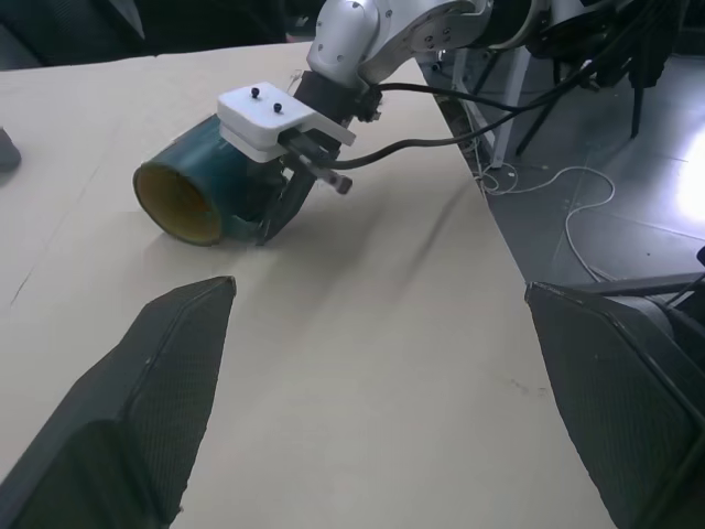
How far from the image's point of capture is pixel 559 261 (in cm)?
112.2

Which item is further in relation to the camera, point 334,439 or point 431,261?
point 431,261

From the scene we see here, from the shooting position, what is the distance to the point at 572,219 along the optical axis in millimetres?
1216

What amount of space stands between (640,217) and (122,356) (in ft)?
4.674

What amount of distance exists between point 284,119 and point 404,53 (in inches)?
4.23

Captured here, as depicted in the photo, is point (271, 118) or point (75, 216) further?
point (75, 216)

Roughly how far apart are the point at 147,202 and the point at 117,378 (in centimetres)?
33.4

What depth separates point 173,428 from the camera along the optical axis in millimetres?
67

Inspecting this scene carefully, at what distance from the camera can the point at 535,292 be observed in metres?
0.098

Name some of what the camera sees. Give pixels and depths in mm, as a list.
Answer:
- mug (204, 190): 317 mm

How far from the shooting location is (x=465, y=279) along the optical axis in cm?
32.7

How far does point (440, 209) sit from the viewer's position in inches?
15.09

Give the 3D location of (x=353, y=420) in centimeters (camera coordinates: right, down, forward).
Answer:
(0.0, 9.1, 25.6)

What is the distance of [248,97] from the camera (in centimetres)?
28.1

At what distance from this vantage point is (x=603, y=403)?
74mm

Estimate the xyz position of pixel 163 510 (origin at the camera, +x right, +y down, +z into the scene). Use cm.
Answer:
(-2.9, 3.7, 6.5)
